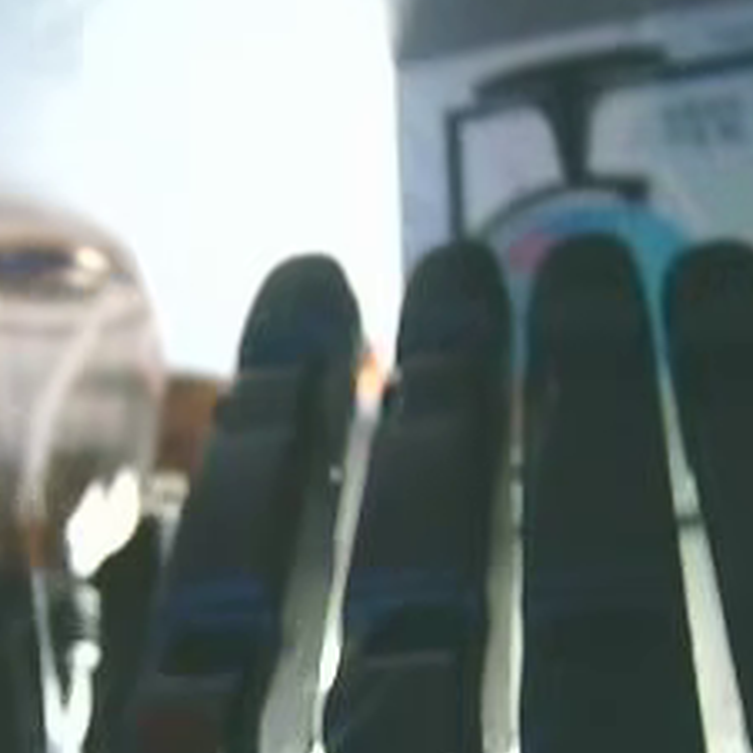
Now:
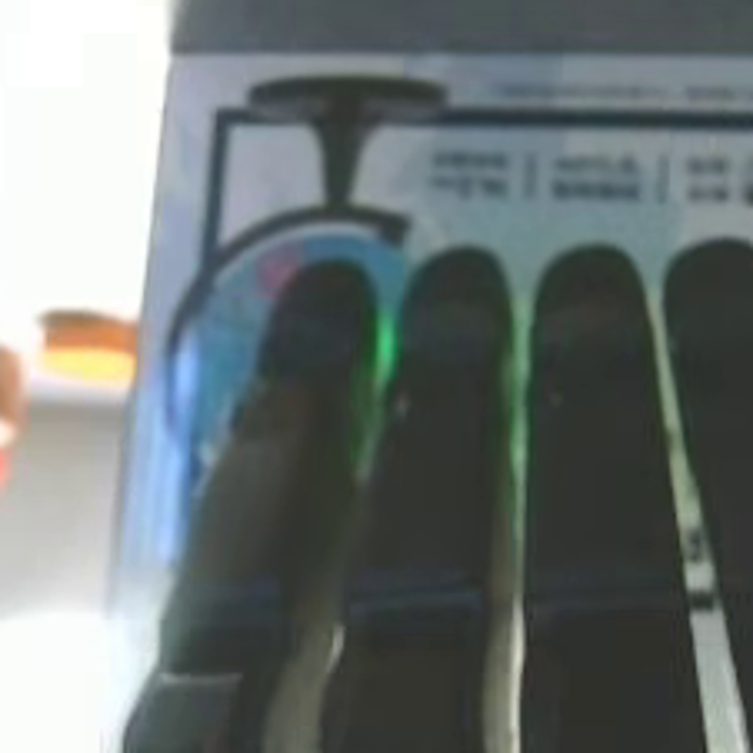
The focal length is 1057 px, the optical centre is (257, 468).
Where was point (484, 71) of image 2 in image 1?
[705, 22]
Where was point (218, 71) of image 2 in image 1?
[443, 74]
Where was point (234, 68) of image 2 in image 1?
[458, 68]
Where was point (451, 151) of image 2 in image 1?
[681, 105]
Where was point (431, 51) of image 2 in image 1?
[650, 13]
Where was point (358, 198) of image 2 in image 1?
[595, 167]
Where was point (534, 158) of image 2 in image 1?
out of view
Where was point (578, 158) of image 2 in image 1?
out of view
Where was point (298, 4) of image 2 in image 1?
out of view
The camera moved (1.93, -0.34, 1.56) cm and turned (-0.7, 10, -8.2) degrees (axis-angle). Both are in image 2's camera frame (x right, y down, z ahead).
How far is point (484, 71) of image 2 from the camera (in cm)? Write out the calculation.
In image 1: (705, 22)
Lens distortion: too large to triangulate
Estimated depth ≈ 20.2 cm
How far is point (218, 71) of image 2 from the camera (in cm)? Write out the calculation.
In image 1: (443, 74)
Lens distortion: small
Without the rotation = (443, 74) rotated by (0.7, -10, 8.2) degrees = (312, 84)
Disparity in x = 312 − 218 = 94 px
Pixels from centre = 312 − 257 = 55 px
Depth = (focal length × move right − pixels from centre × move ahead) / disparity = (1057 × 1.93 − 55 × 1.56) / 94 = (2040.01 − 85.8) / 94 = 1954.21 / 94 = 20.8 cm
